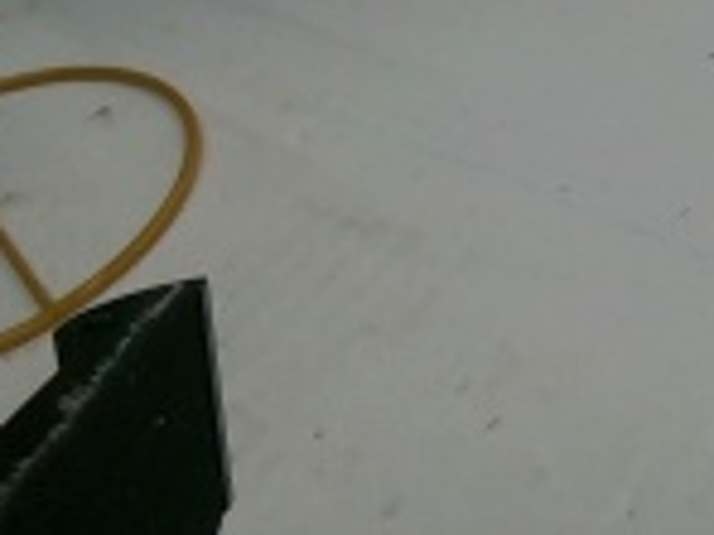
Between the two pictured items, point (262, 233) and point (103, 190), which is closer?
point (262, 233)

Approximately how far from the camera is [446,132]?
13.53 inches

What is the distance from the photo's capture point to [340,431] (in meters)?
0.264

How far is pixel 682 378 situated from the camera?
0.804 feet

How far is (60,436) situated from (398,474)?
0.180 metres

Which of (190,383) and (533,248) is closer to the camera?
(190,383)

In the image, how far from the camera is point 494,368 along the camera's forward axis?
0.868ft

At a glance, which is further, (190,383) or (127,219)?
(127,219)

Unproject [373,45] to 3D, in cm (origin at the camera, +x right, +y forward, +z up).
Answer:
(0.8, 39.6, 8.3)

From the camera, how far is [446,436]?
0.833 feet

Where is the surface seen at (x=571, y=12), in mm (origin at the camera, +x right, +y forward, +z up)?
(79, 378, 94)

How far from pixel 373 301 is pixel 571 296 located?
0.182ft

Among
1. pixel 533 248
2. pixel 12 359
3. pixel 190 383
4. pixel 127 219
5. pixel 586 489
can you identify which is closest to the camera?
pixel 190 383

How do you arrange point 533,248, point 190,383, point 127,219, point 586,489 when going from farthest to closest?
point 127,219 → point 533,248 → point 586,489 → point 190,383

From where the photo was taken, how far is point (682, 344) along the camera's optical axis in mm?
253

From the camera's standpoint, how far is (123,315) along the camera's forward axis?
9.1 centimetres

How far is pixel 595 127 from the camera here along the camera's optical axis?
1.064ft

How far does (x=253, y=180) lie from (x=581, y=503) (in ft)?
0.556

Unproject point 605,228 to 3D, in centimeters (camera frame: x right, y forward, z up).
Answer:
(7.1, 29.1, 1.1)

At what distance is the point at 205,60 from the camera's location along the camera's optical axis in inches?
16.53

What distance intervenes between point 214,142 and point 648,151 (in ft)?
0.498

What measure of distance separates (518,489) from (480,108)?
154 mm

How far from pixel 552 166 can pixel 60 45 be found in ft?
0.778
